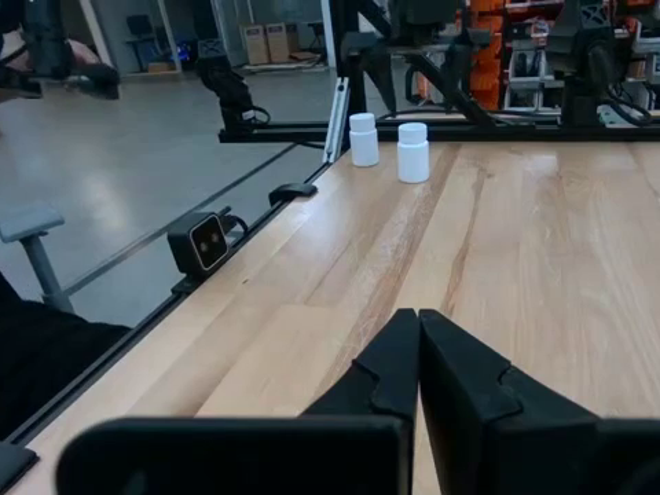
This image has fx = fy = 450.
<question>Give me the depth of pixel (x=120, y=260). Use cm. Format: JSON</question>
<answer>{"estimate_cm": 208.4}</answer>
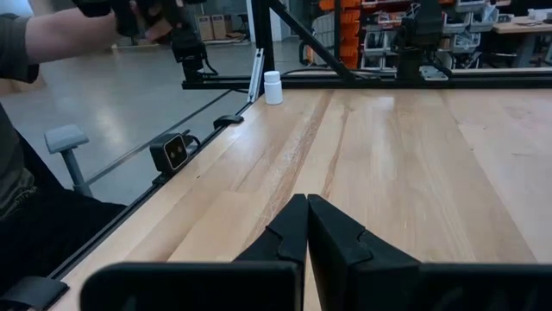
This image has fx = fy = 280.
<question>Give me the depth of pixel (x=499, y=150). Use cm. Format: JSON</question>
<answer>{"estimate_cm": 39.8}</answer>
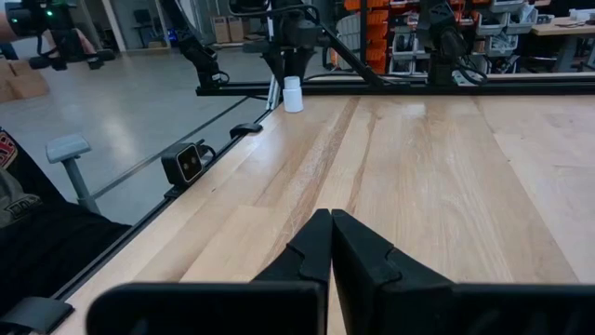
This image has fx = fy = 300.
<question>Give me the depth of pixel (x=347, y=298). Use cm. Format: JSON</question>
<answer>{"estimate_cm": 8.0}</answer>
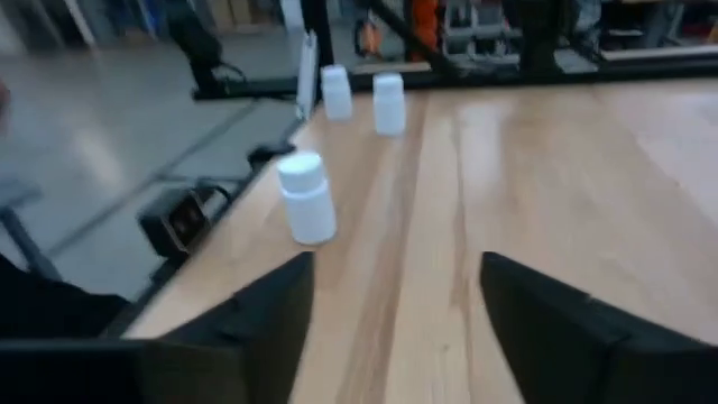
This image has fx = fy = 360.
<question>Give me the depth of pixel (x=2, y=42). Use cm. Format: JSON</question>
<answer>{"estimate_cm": 439.2}</answer>
